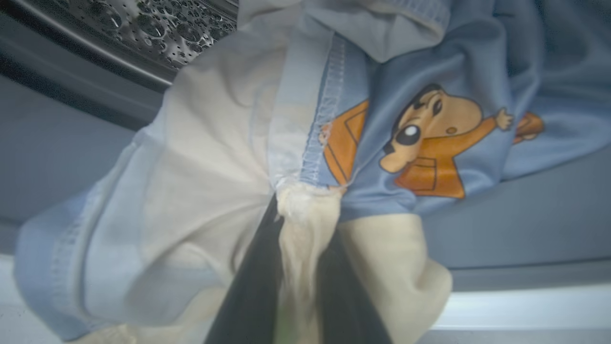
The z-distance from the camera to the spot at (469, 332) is 157 millimeters.
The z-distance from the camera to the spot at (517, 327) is 147 millimeters.
